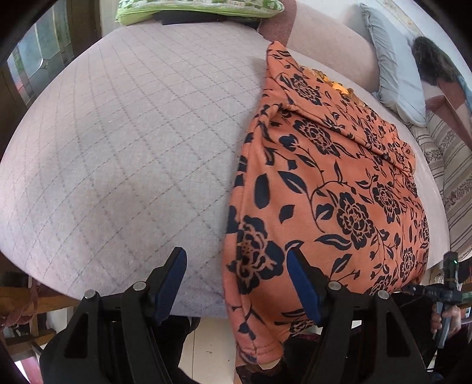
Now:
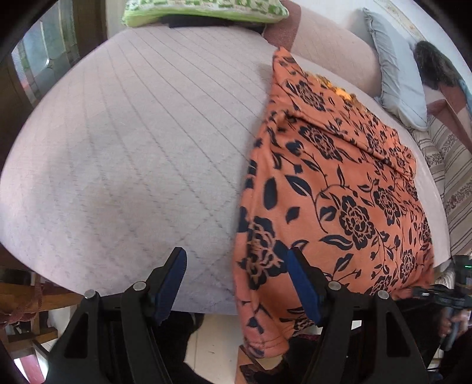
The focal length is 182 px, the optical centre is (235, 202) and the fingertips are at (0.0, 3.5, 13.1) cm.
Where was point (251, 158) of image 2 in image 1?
[241, 154]
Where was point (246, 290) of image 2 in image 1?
[236, 295]
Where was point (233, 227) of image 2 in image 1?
[222, 227]
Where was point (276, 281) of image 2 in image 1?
[270, 284]
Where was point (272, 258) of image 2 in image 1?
[264, 260]
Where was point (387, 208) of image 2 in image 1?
[386, 205]
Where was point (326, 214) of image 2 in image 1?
[323, 212]
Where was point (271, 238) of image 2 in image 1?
[263, 239]
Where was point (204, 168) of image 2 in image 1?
[193, 166]
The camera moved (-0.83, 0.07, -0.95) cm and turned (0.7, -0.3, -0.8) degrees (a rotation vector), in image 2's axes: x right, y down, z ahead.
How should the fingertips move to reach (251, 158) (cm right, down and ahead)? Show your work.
In image 1: (241, 154)
Lens distortion: small
Corrected for the turn = (241, 154) rotated by (-0.7, 0.3, 0.8) degrees = (243, 156)
Shift in x = 243 - 251 = -8 px, too small to triangulate
Depth ≈ 18.0 cm
Right of the camera = (x - centre x) * depth / focal length = (251 - 235) * 18.0 / 182 = 1.6 cm
Down from the camera = (y - centre y) * depth / focal length = (158 - 202) * 18.0 / 182 = -4.4 cm
From the fingertips = (right, down, depth) - fingertips = (1.6, -4.4, 18.0) - (0.0, 3.5, 13.1) = (1.6, -7.9, 4.9) cm
Is that point where the fingertips would close? no
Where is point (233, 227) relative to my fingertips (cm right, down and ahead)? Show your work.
In image 1: (222, 227)
Lens distortion: small
Corrected for the turn = (222, 227) rotated by (-0.7, 0.3, 0.8) degrees = (223, 229)
Shift in x = 223 - 233 = -10 px
Pixels from centre = 223 - 235 = -12 px
Depth = (focal length * move right - pixels from centre * move ahead) / shift = (182 * (-0.83) - (-12) * (-0.95)) / (-10) = (-151.06 - 11.4) / (-10) = -162.46 / (-10) = 16.2 cm
Right of the camera = (x - centre x) * depth / focal length = (233 - 235) * 16.2 / 182 = -0.2 cm
Down from the camera = (y - centre y) * depth / focal length = (227 - 202) * 16.2 / 182 = 2.2 cm
From the fingertips = (right, down, depth) - fingertips = (-0.2, 2.2, 16.2) - (0.0, 3.5, 13.1) = (-0.2, -1.3, 3.1) cm
Is that point where the fingertips would close? no
